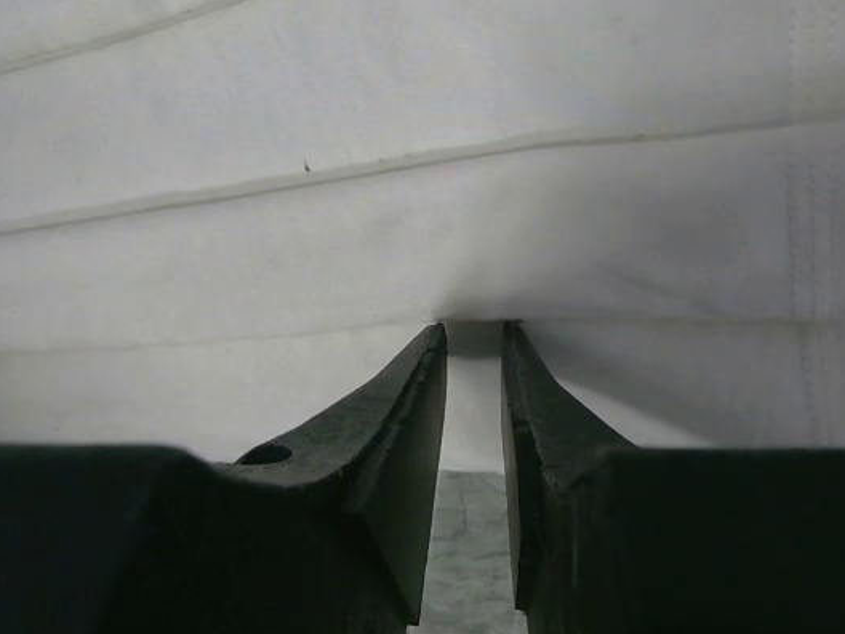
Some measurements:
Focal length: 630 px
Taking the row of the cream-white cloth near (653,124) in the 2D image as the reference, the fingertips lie below it.
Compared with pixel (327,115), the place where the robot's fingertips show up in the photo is lower.
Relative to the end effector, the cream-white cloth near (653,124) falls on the right.
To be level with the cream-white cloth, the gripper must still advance 17mm.
